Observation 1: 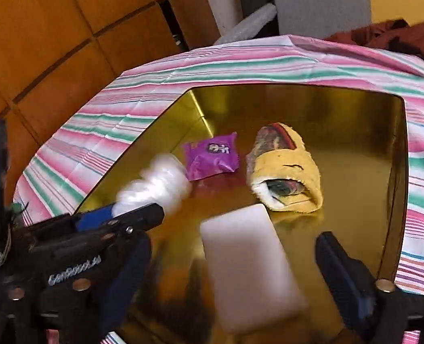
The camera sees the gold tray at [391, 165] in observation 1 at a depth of 192 millimetres.
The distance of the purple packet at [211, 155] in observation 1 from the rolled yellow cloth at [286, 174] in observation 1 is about 91 millimetres.
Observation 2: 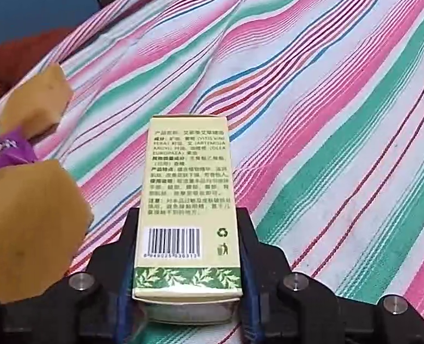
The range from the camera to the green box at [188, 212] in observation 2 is 102 millimetres.
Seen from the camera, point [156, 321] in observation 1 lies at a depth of 181 millimetres.
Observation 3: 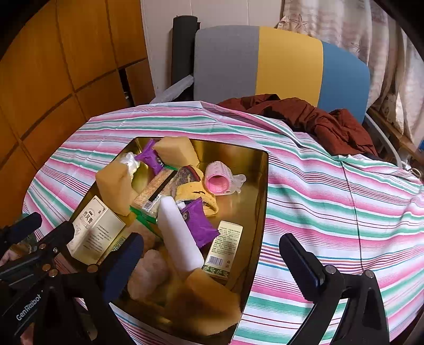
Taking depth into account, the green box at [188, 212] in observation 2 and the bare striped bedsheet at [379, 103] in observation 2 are 109 millimetres apart.
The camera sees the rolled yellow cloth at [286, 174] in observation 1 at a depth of 186 millimetres.
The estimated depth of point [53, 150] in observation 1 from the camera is 540 millimetres.
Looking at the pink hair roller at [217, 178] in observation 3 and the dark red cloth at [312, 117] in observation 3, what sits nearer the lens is the pink hair roller.
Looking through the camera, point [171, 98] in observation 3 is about 664 millimetres away.
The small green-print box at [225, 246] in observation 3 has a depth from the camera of 176 millimetres.
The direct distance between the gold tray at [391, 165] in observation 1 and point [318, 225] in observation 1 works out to 96 millimetres.
